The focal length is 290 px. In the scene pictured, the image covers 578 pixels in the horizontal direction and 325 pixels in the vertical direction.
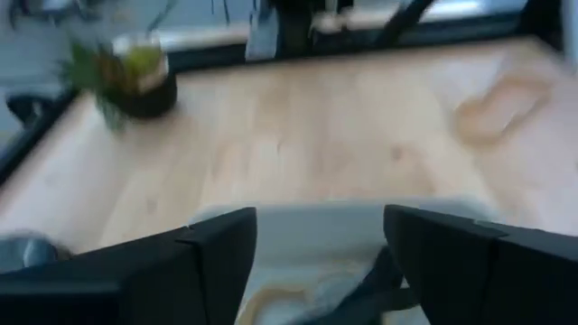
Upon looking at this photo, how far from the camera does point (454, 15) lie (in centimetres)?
48.1

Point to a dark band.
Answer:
(370, 289)

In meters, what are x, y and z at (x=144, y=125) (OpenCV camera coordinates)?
(-0.203, -0.056, 0.405)

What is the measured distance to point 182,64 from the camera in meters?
0.477

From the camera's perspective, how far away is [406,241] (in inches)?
3.49

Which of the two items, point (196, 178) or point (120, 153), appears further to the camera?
point (120, 153)

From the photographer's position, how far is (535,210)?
0.828 feet

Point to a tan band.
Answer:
(270, 299)

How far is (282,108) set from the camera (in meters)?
0.393

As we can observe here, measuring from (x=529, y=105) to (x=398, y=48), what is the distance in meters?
0.196

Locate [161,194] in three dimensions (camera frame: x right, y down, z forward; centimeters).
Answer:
(-14.1, 3.2, 31.7)

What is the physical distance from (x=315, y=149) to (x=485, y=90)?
23.5cm

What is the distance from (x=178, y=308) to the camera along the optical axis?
0.176ft

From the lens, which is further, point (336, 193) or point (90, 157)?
point (90, 157)

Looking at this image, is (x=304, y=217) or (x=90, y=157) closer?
(x=304, y=217)

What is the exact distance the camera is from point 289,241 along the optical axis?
217 mm

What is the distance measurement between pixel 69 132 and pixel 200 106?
0.630 ft

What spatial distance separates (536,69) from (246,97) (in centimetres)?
39.3

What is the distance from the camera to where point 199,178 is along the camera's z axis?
325 millimetres
